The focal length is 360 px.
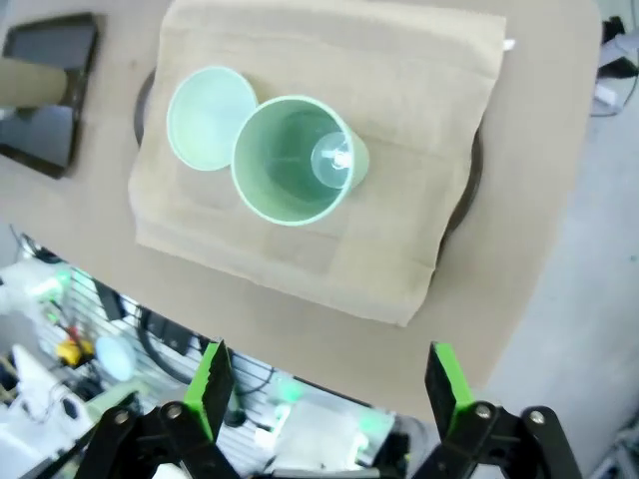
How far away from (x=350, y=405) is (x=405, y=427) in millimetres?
940

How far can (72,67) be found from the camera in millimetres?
447

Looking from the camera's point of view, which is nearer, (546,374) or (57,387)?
(57,387)

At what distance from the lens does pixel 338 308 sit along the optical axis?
431mm

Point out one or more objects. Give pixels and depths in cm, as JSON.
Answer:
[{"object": "whole tray", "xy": [477, 159], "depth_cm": 32.2}, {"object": "tan-brown cup", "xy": [36, 83], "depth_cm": 39.4}, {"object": "mat", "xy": [399, 200], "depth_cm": 37.4}]

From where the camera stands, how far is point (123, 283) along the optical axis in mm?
519

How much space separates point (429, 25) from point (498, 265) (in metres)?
0.271

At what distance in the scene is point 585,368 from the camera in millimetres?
1142

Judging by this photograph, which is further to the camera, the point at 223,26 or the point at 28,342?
the point at 28,342

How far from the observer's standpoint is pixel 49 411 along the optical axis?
84.3cm

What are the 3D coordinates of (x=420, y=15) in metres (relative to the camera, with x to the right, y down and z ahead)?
(0.104, -0.249, 0.322)

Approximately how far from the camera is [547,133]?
1.055ft

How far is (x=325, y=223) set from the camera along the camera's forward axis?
1.311 feet

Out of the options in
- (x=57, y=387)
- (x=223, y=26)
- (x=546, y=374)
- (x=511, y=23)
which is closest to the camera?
(x=511, y=23)

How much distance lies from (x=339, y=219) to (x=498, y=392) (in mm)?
1263

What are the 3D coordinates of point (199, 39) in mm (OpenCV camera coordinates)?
(-153, -258, 377)

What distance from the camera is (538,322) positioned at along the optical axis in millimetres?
1163

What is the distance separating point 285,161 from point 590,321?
4.460 feet
